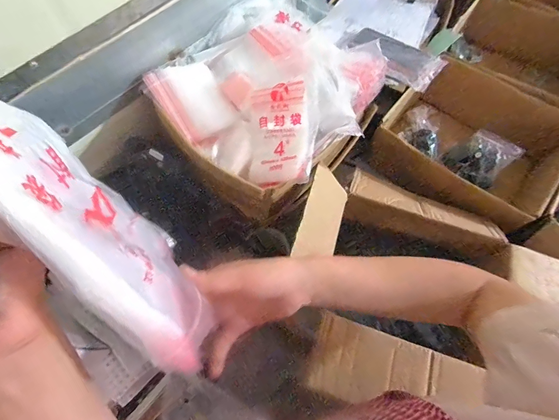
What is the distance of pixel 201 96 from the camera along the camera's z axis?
0.517 metres

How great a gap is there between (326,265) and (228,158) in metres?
0.241

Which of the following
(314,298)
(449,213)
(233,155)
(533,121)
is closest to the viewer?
(314,298)

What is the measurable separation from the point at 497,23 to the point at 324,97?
652 millimetres

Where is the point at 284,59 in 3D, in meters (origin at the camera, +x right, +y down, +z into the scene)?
(0.007, -0.247, 0.527)

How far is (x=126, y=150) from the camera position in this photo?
18.84 inches

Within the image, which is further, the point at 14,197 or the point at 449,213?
the point at 449,213

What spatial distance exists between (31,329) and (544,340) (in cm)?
37.3

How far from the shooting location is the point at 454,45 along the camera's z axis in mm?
812

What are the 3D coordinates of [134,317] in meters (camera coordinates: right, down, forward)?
(-0.085, 0.063, 0.182)

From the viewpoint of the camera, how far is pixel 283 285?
33.0 cm

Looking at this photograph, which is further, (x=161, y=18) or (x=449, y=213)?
(x=449, y=213)

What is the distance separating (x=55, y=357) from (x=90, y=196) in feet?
0.339

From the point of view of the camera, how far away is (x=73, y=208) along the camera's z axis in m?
0.172

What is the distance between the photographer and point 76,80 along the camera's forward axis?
0.421 m

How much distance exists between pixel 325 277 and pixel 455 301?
0.153 metres

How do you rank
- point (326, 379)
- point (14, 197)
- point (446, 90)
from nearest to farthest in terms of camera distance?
point (14, 197)
point (326, 379)
point (446, 90)

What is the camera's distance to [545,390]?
0.835 feet

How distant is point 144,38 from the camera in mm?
456

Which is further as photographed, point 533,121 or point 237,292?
point 533,121

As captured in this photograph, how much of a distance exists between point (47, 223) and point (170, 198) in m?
0.362

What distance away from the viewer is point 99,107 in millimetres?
470

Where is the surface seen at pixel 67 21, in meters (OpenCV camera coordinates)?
(-0.255, -0.226, 0.368)
